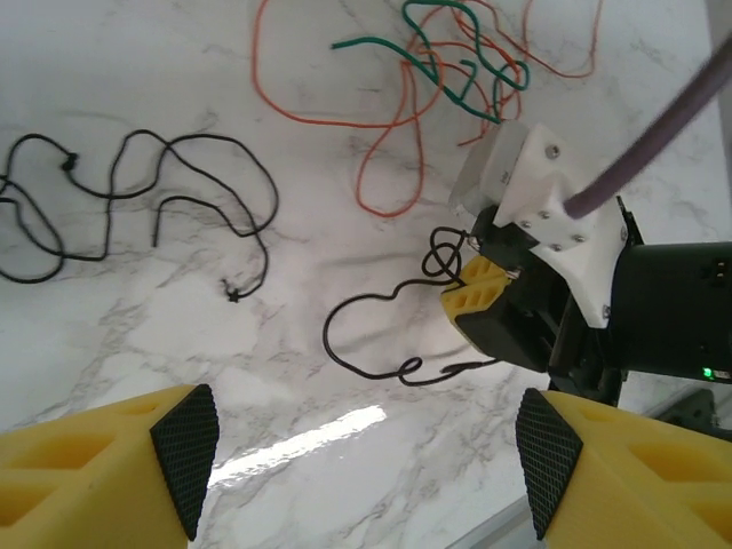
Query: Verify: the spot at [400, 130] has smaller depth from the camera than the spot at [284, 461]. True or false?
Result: false
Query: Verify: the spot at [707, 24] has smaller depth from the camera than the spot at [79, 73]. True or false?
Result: false
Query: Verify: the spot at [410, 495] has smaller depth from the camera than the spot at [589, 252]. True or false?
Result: false
